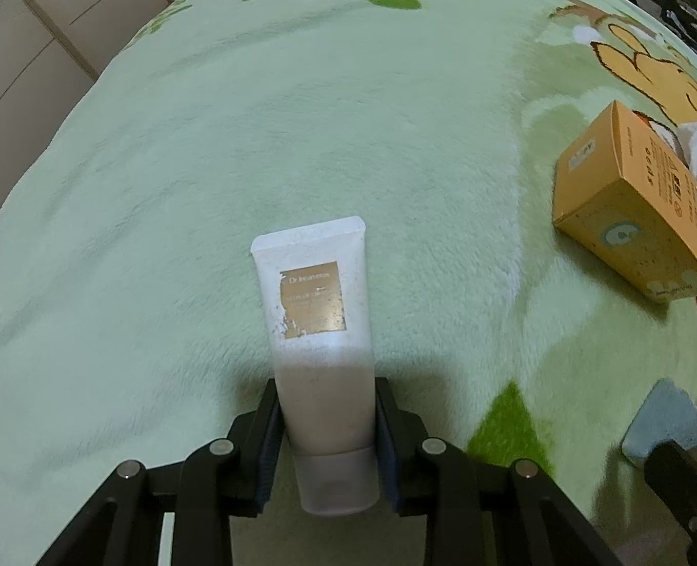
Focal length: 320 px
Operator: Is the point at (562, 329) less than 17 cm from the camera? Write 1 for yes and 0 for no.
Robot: 1
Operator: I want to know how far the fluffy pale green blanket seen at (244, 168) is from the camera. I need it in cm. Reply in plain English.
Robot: 13.7 cm, roughly.
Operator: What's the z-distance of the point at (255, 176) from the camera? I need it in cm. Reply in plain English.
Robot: Estimated at 13.4 cm.
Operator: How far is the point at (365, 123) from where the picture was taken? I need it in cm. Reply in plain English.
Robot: 13.8 cm from the camera.
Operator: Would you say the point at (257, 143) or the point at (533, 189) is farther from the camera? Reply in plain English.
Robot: The point at (257, 143) is farther.
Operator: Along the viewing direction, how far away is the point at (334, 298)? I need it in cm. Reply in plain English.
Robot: Looks like 10.5 cm.
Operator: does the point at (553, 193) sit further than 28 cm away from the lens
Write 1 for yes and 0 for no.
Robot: 0
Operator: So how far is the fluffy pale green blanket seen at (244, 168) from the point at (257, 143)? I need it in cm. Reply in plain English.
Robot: It's about 1.6 cm.
